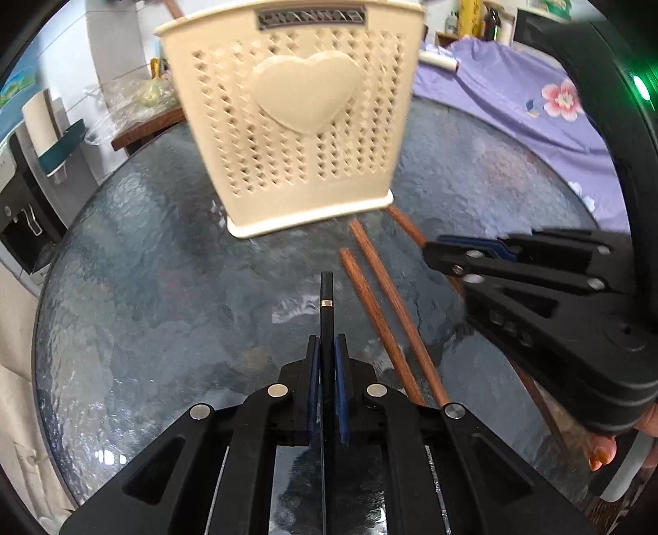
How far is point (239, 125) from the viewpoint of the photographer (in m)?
0.11

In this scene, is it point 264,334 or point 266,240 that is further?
point 266,240

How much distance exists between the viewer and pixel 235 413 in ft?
0.23

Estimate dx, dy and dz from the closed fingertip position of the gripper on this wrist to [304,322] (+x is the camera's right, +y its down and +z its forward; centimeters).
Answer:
(-1.4, -0.8, 1.2)

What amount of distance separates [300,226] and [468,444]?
17.0cm

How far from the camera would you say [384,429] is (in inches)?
2.55

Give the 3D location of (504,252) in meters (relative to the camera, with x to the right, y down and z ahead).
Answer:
(0.090, -0.013, 0.106)

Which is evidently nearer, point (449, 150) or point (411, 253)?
point (411, 253)

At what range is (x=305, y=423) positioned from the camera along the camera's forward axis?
2.65 inches

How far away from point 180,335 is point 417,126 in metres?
0.38

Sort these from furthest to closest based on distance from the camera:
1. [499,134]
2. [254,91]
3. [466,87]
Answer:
[466,87], [499,134], [254,91]

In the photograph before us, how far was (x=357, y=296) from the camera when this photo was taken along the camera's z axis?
15.1 cm

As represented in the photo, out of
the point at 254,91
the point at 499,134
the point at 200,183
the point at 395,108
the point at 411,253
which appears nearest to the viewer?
the point at 254,91

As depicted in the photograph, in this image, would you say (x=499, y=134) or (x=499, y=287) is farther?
(x=499, y=134)

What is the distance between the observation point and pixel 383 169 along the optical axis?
16.6 centimetres

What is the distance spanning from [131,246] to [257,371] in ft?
0.58

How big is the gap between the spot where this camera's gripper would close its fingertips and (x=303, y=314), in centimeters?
2.5

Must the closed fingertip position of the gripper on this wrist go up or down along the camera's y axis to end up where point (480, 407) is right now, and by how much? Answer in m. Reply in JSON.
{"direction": "down", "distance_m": 0.038}

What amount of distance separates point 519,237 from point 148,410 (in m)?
0.24

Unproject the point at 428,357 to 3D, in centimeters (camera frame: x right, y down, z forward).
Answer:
(5.3, 4.3, 12.2)

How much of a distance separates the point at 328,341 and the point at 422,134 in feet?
1.01

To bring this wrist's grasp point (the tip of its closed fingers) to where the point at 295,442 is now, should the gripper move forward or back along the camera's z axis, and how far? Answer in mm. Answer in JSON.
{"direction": "back", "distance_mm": 66}

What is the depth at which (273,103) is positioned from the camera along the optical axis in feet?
0.35

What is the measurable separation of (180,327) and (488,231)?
0.809ft

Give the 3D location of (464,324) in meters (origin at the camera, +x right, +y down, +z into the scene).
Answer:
(0.083, 0.030, 0.138)

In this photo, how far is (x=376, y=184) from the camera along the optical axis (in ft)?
0.58

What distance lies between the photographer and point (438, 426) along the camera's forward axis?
63 mm
